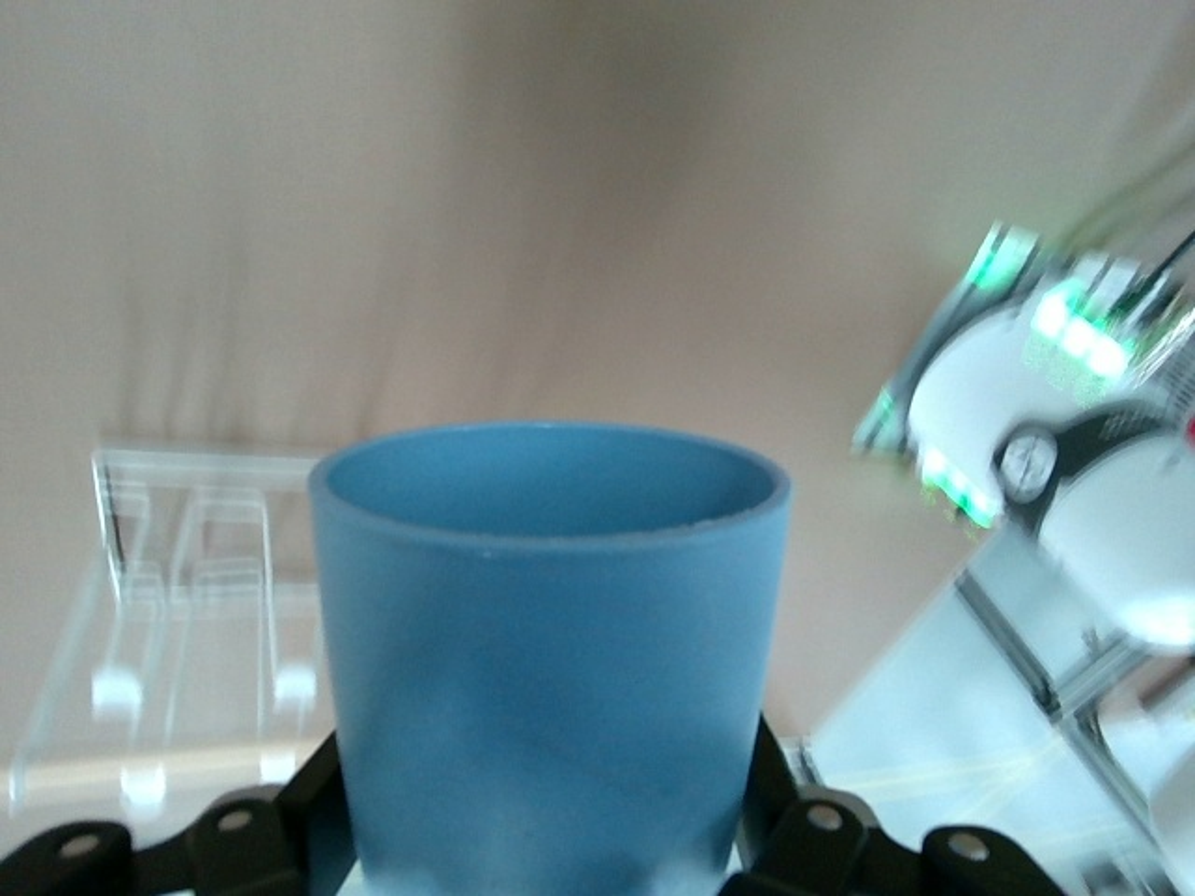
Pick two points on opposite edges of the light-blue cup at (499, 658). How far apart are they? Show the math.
Actual size ≈ 6.6 cm
Opposite edges: (329, 658), (768, 658)
Apparent size = 768 − 329 = 439 px
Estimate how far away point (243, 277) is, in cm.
38.7
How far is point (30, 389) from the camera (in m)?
0.395
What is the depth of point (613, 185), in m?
0.408
